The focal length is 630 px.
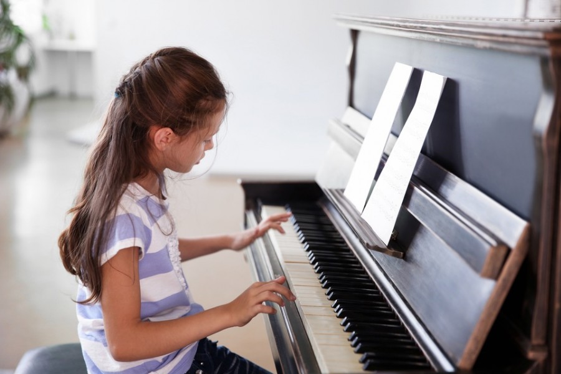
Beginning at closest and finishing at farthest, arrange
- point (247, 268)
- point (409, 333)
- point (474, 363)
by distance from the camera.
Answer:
point (474, 363) → point (409, 333) → point (247, 268)

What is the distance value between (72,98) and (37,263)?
6026 mm

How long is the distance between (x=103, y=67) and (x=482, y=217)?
572 centimetres

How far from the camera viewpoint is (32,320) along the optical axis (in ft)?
9.37

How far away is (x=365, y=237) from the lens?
1.37 meters

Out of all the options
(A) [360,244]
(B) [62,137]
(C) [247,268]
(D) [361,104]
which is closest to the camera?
(A) [360,244]

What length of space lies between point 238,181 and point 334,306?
0.99 meters

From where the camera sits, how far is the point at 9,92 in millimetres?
6320

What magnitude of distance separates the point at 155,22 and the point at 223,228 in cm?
207

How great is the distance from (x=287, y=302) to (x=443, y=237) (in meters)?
0.43

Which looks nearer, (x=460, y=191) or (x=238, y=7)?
(x=460, y=191)

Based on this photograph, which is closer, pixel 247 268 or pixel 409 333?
pixel 409 333

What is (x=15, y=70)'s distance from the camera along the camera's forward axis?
6758 mm

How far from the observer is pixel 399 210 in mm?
1326

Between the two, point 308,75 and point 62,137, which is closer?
point 308,75

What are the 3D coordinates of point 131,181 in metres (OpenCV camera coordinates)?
(-0.32, -0.01, 1.34)

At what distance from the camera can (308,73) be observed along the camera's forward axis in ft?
16.1

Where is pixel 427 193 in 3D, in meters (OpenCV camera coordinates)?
(0.28, 0.01, 1.22)

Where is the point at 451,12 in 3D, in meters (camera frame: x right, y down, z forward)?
(1.11, -1.13, 4.09)

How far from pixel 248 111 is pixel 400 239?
3845mm

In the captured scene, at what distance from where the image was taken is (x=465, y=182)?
1177 mm

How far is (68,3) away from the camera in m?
8.78

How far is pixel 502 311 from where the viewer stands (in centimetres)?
103
